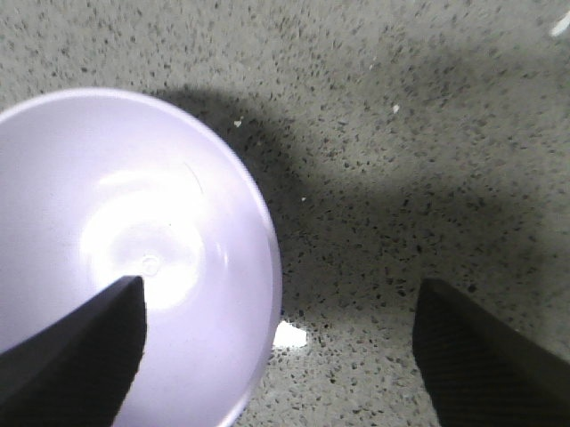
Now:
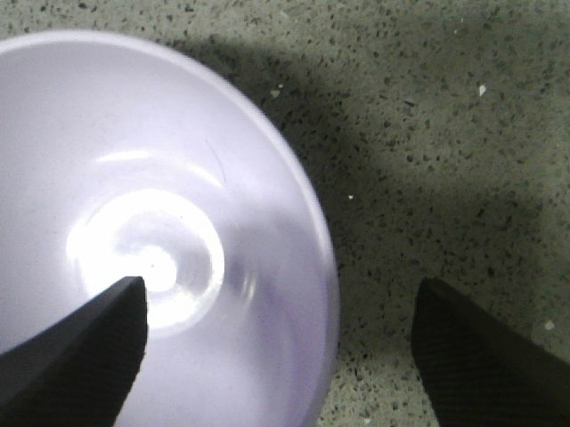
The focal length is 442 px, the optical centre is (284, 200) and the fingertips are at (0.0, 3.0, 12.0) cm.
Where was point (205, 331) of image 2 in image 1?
[192, 312]
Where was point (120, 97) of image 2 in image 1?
[115, 134]
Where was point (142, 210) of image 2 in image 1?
[138, 221]
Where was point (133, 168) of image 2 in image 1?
[129, 188]
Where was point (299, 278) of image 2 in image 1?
[259, 263]
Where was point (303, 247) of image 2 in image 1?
[259, 237]
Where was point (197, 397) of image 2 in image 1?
[189, 367]
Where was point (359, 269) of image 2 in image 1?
[315, 256]
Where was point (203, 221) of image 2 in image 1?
[187, 226]
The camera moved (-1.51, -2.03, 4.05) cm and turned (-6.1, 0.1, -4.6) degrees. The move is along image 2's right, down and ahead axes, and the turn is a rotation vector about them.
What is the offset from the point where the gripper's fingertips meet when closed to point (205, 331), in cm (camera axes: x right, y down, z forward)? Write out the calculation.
Same point in image 1: (192, 312)
Lens distortion: small
With the camera's turn undone = (192, 312) rotated by (6.1, -0.1, 4.6) degrees = (186, 256)
Parallax in y = 256 − 331 = -75 px
Pixels from centre = 256 − 200 = 56 px
Depth = (focal length × move down − pixels from centre × move ahead) ÷ parallax = (442 × (-2.03) − 56 × 4.05) ÷ (-75) = (-897.26 − 226.8) ÷ (-75) = -1124.06 ÷ (-75) = 15.0 cm
Right of the camera = (x − centre x) × depth ÷ focal length = (205 − 284) × 15.0 ÷ 442 = -2.7 cm
Down from the camera = (y − centre y) × depth ÷ focal length = (331 − 200) × 15.0 ÷ 442 = 4.4 cm
Offset = (right, down, depth) − fingertips = (-2.7, 4.4, 15.0) − (0.0, 3.0, 12.0) = (-2.7, 1.4, 3.0) cm
Between the fingers? no
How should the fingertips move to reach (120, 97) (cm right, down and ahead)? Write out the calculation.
Same point in image 1: (115, 134)
Lens distortion: small
With the camera's turn undone = (115, 134) rotated by (6.1, -0.1, 4.6) degrees = (118, 71)
Parallax in y = 71 − 97 = -26 px
Pixels from centre = 71 − 200 = -129 px
Depth = (focal length × move down − pixels from centre × move ahead) ÷ parallax = (442 × (-2.03) − (-129) × 4.05) ÷ (-26) = (-897.26 − (-522.45)) ÷ (-26) = -374.81 ÷ (-26) = 14.4 cm
Right of the camera = (x − centre x) × depth ÷ focal length = (120 − 284) × 14.4 ÷ 442 = -5.3 cm
Down from the camera = (y − centre y) × depth ÷ focal length = (97 − 200) × 14.4 ÷ 442 = -3.4 cm
Offset = (right, down, depth) − fingertips = (-5.3, -3.4, 14.4) − (0.0, 3.0, 12.0) = (-5.3, -6.4, 2.4) cm
Between the fingers? no
